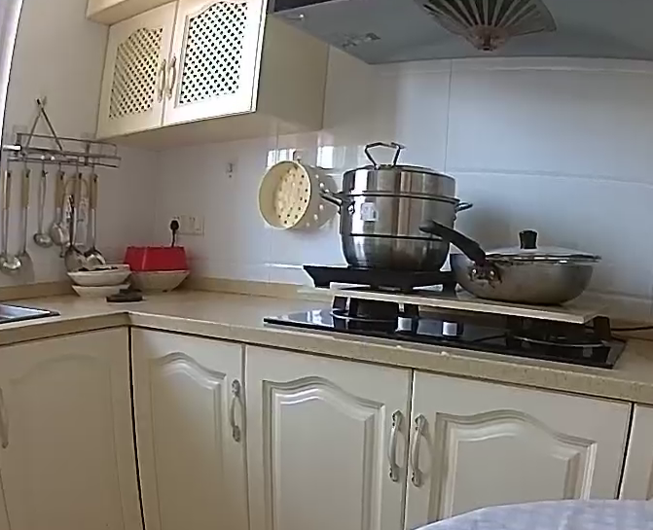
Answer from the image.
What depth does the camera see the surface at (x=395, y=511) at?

Roughly 44.0 in from the viewpoint.

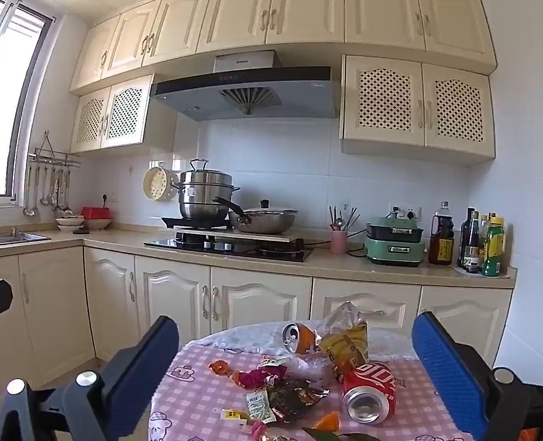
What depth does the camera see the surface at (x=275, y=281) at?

Roughly 42.1 in from the viewpoint.

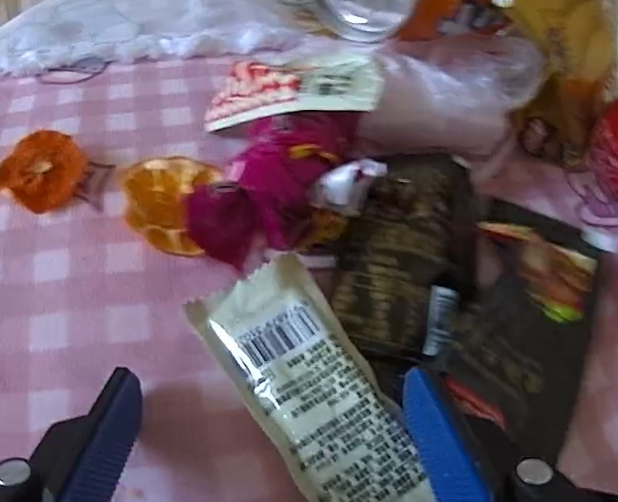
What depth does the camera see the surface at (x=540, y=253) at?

Roughly 6.0 in from the viewpoint.

